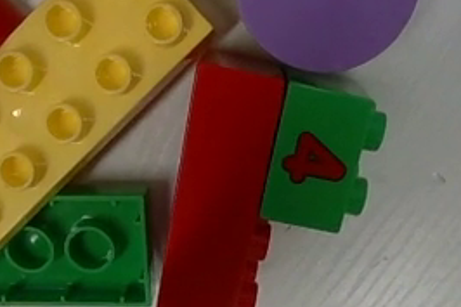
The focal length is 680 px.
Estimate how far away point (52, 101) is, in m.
0.159
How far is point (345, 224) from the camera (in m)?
0.188
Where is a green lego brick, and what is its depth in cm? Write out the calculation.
Position in the image: (314, 184)
Opposite edges: (309, 228), (340, 93)
Size in pixels = sqrt((340 - 309)^2 + (228 - 93)^2) = 139 px
True size: about 3.2 cm
Distance = focal length * true size / size in pixels = 680 * 3.2 / 139 = 15.7 cm
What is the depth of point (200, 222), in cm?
15.9
